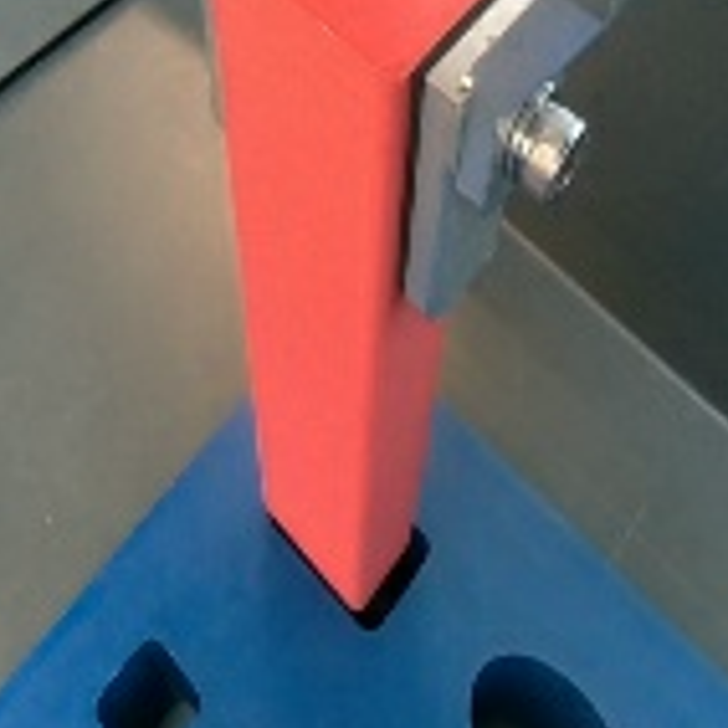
Q: Tell me how far into the scene the surface at <648, 525> sits, measured from the camera. Answer in centimeters. Answer in JSON.
A: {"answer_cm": 29.7}
Q: Tell me which of the surface at <551, 135> and the surface at <674, 417> sits nearer to the lens. Answer in JSON.
A: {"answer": "surface at <551, 135>"}
Q: How far off is the surface at <576, 197> from whoever took this picture (centimeters)? Answer in JSON.
A: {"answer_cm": 32.8}
Q: What's the depth to the surface at <422, 171> (centimeters)? Answer in JSON.
A: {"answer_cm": 11.6}
Q: how far away is the surface at <653, 233> from the surface at <551, 135>
Answer in centimeters. Answer in JSON.
A: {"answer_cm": 22.2}
Q: What's the depth to the surface at <674, 17> (centimeters)? Answer in JSON.
A: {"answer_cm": 27.7}
Q: Depth estimate for the surface at <653, 233>, please. Answer in centimeters. Answer in JSON.
A: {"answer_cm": 31.0}
